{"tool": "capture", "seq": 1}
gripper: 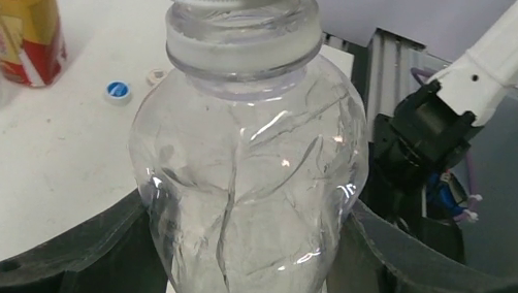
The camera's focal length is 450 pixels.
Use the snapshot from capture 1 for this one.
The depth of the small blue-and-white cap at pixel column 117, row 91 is 53.8 centimetres.
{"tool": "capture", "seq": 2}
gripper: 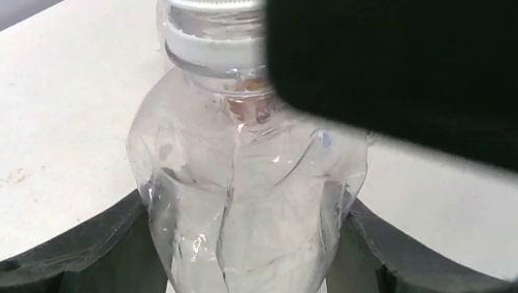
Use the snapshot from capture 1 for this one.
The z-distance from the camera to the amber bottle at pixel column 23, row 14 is 44.3 centimetres.
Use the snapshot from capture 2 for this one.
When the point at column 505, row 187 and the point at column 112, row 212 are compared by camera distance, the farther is the point at column 505, row 187.
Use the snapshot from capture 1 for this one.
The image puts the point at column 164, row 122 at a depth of 9.5 centimetres.
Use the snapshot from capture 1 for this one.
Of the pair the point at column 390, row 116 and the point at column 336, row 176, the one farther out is the point at column 390, row 116.
